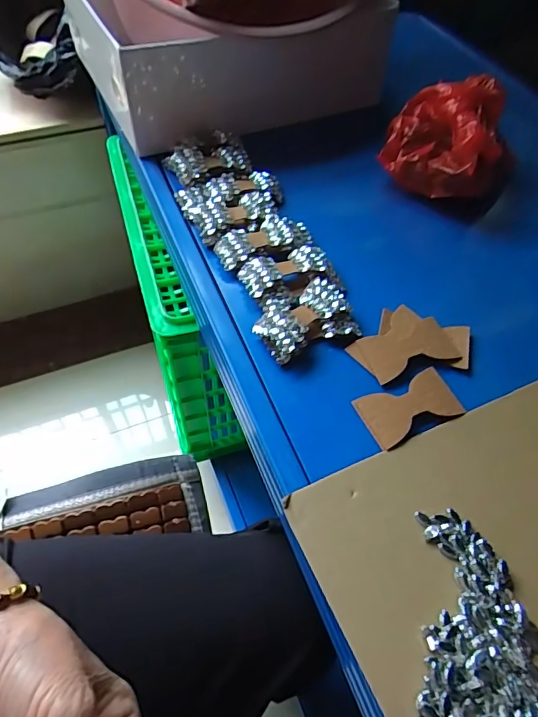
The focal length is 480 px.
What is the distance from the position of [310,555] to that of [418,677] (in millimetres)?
93

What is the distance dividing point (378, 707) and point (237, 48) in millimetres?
612

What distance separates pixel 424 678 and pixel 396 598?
45 mm

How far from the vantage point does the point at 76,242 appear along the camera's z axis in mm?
1183

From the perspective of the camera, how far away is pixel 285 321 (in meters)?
0.42

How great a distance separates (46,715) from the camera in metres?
0.19

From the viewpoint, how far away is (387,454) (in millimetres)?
370

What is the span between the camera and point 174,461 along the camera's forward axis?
53.7 cm

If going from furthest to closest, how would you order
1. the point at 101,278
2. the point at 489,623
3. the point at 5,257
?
1. the point at 101,278
2. the point at 5,257
3. the point at 489,623

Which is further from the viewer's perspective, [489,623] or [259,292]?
[259,292]

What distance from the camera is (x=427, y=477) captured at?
360 mm

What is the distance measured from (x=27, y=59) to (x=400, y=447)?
1018 mm

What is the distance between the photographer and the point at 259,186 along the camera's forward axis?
1.755 ft

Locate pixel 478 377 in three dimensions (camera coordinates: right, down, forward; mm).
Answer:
(184, 17, 420)

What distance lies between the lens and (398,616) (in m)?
0.31

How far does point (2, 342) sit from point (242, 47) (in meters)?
1.00

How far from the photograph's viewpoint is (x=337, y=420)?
0.39m

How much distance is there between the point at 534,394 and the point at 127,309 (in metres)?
1.09

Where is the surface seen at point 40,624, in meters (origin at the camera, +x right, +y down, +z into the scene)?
(-0.106, 0.123, 0.221)

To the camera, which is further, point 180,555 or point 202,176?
point 202,176

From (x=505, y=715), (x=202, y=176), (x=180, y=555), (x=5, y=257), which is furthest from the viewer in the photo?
(x=5, y=257)

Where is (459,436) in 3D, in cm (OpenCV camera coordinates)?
(15.1, 6.2, 38.1)

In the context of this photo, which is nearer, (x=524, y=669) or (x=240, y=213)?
(x=524, y=669)
